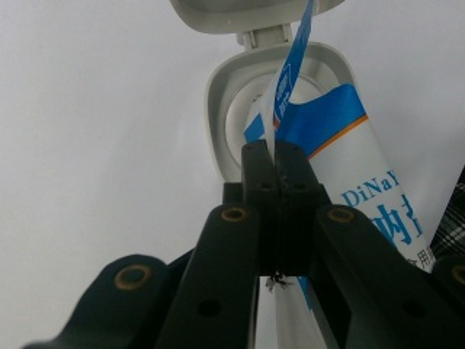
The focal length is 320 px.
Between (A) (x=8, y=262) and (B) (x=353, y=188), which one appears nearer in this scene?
(B) (x=353, y=188)

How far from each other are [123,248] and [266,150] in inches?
7.26

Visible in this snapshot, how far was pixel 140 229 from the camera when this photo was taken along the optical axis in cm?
25.9

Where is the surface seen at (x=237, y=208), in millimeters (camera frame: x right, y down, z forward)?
(1, 9, 82)

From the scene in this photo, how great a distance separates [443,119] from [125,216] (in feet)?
0.88

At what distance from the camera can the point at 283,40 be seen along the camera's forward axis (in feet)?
0.48

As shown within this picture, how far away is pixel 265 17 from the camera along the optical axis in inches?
5.47

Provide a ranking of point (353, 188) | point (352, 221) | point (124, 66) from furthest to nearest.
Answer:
point (124, 66) → point (353, 188) → point (352, 221)

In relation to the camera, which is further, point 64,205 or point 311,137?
point 64,205

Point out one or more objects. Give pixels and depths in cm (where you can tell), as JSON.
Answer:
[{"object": "thin blue-and-white strip", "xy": [287, 80]}, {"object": "grey round container", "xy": [227, 109], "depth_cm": 16.5}, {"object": "white tabletop", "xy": [73, 123], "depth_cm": 25.6}, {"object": "plaid sleeve", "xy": [458, 218], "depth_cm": 29.6}, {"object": "white packet", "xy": [364, 170], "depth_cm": 12.5}]

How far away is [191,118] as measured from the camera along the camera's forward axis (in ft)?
0.83

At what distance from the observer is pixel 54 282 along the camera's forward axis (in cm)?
26.3

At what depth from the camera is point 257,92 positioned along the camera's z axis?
0.552ft

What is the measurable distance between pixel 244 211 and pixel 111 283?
0.04m

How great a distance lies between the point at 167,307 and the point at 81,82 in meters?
0.24

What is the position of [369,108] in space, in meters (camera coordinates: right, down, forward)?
(0.111, -0.053, 0.248)

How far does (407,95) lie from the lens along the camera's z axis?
24.6cm

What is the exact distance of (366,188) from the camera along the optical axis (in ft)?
0.41
